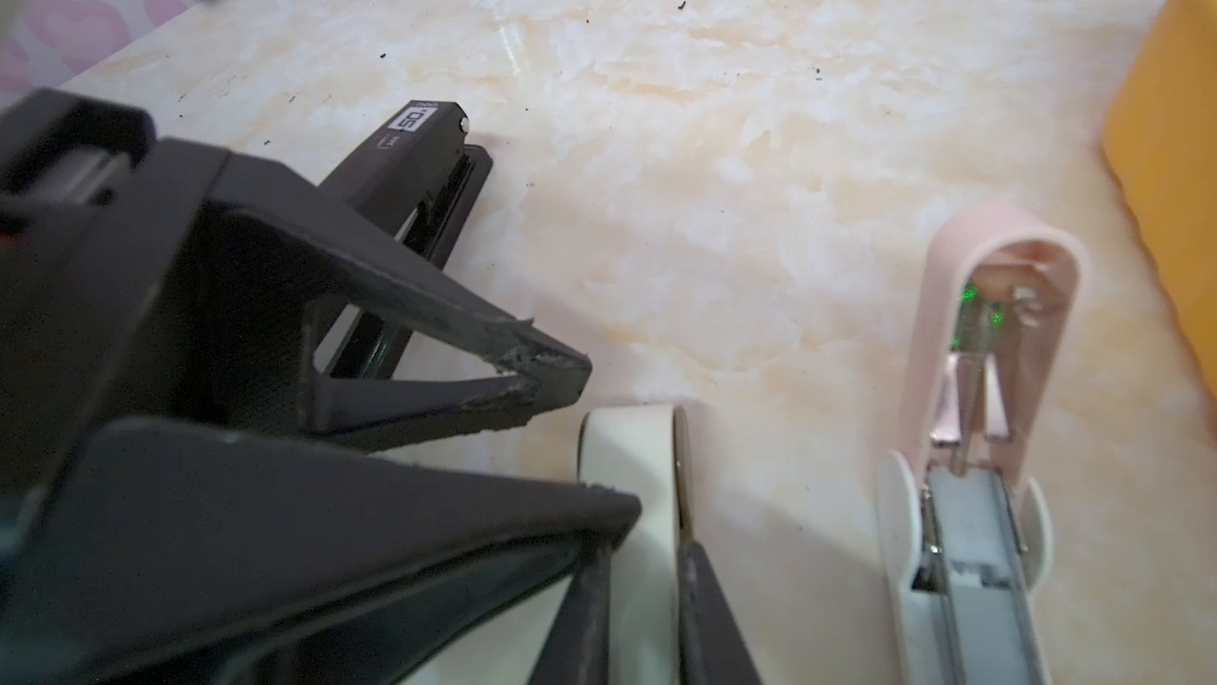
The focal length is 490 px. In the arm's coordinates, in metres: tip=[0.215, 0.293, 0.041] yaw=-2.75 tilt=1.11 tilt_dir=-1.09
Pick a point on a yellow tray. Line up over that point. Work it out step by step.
Yellow tray: at (1194, 141)
Spot straight below the gripper: (640, 574)
Gap right in the image ≈ 0.150 m
Gap up in the image ≈ 0.091 m
Image right, in the arm's axes = (cos(yaw), sin(yaw)) = (cos(-2.75), sin(-2.75)) = (-0.924, -0.382)
Image up, in the arm's axes = (-sin(yaw), cos(yaw)) = (0.382, -0.924)
Move = gap right * image right + gap up * image up = 0.150 * (-0.924, -0.382) + 0.091 * (0.382, -0.924) = (-0.104, -0.141) m
Goal = tip + move = (0.215, 0.293) + (-0.104, -0.141) = (0.111, 0.152) m
Length of the move = sqrt((-0.104)^2 + (-0.141)^2) = 0.175 m
Already lined up (within 0.02 m)? 0.175 >= 0.02, so no
